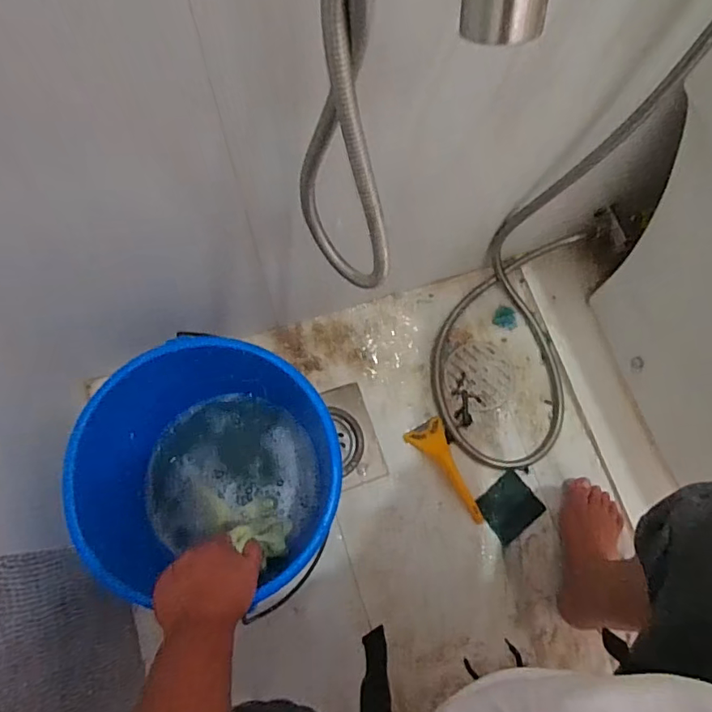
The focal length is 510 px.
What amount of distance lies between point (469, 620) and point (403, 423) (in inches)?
11.39

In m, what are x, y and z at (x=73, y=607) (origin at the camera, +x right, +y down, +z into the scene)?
(-0.297, 0.265, 0.521)

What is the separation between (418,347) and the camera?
31.32 inches

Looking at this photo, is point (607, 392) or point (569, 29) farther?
point (607, 392)

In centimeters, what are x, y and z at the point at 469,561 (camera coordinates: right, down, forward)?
(16.3, 29.5, 70.8)

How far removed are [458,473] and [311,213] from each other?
1.429 ft

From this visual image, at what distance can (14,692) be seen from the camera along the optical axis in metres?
0.407

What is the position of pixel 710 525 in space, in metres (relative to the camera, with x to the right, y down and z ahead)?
(0.299, 0.143, 0.418)

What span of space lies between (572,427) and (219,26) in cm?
67.6

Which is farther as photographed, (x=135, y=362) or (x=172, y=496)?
(x=172, y=496)

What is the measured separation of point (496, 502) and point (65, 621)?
55.5 cm

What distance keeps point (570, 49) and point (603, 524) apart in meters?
0.572

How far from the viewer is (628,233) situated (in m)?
0.768

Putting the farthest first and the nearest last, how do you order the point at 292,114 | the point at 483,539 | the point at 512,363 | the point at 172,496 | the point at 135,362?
1. the point at 512,363
2. the point at 483,539
3. the point at 172,496
4. the point at 135,362
5. the point at 292,114

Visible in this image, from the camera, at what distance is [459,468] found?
74.4 centimetres

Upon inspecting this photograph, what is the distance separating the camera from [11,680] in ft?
1.340

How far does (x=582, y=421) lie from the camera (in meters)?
0.768

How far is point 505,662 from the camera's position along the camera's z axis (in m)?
0.655

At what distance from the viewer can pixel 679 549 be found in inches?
16.80

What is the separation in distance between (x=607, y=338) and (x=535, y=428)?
182 millimetres

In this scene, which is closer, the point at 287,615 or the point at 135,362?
the point at 135,362

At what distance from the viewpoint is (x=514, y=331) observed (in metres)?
0.810

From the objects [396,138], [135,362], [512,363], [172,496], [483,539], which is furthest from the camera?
[512,363]
